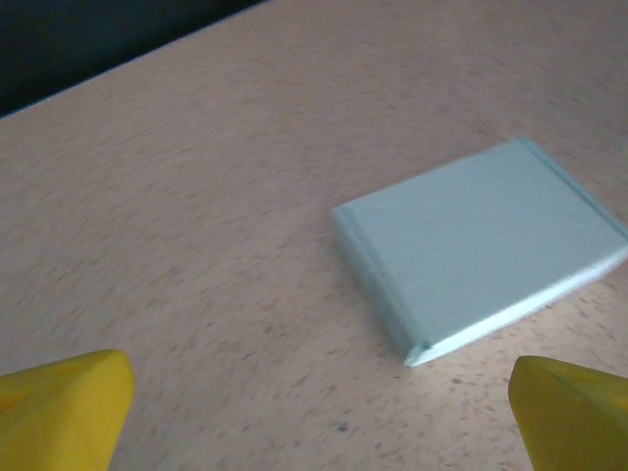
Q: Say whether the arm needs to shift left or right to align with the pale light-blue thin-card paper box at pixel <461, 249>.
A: Right.
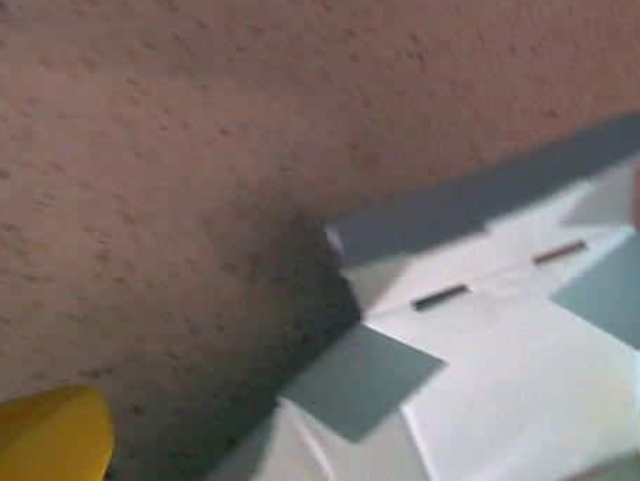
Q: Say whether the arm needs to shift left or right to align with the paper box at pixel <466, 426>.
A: Right.
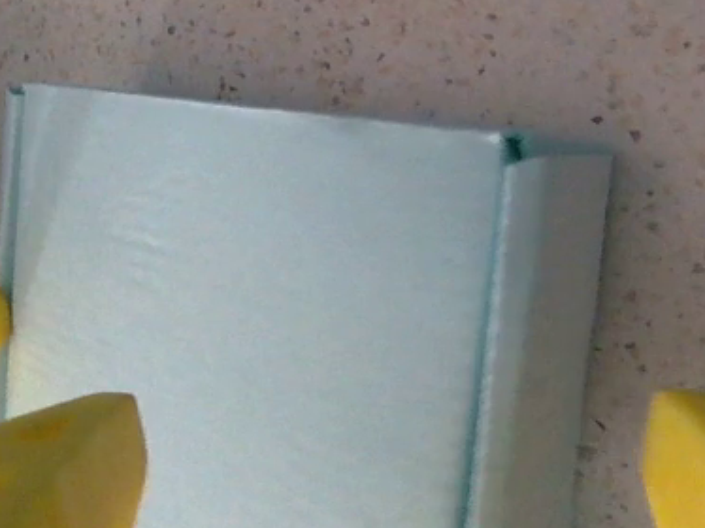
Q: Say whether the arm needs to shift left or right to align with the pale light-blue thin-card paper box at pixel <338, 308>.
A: Left.
